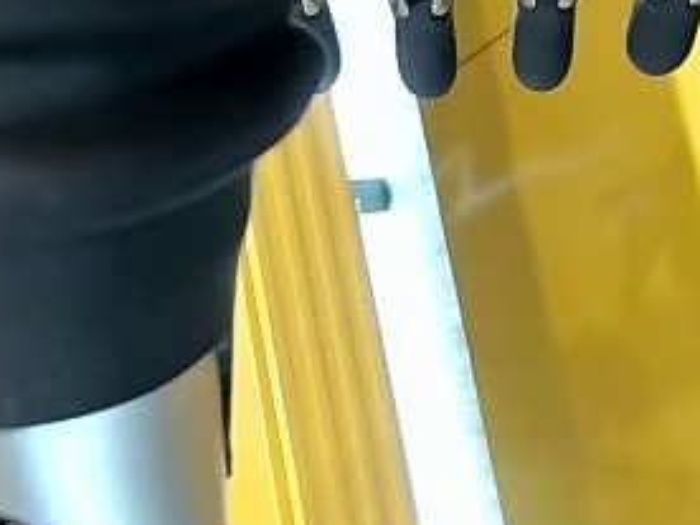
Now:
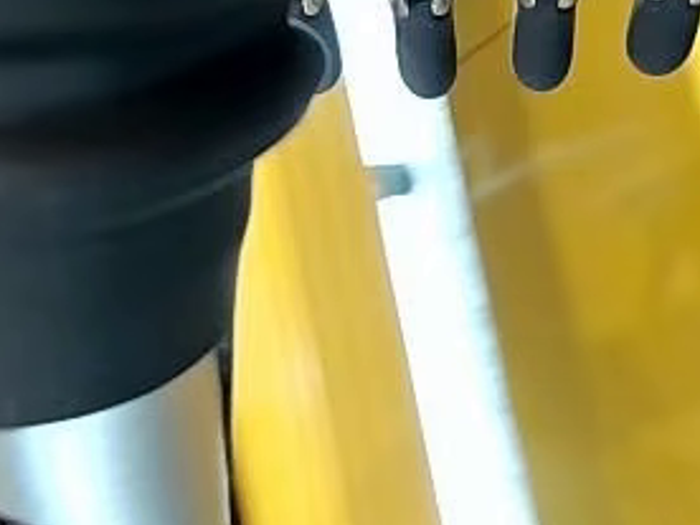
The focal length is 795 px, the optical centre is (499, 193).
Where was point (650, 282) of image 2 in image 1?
[629, 294]
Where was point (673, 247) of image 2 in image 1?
[653, 259]
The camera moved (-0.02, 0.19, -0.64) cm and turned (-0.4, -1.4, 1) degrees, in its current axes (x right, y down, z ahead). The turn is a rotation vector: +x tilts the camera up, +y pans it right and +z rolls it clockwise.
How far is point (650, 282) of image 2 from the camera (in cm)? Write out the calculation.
Same point in image 1: (629, 294)
Lens distortion: small
Corrected for the turn = (629, 294) rotated by (0.4, 1.4, -1) degrees = (651, 286)
Shift in y = 286 - 282 = 4 px, too small to triangulate
Depth by eye ≈ 62.8 cm
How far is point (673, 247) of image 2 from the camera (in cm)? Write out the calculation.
Same point in image 1: (653, 259)
Lens distortion: small
Corrected for the turn = (653, 259) rotated by (0.4, 1.4, -1) degrees = (674, 251)
Shift in y = 251 - 247 = 4 px, too small to triangulate
Depth by eye ≈ 59.8 cm
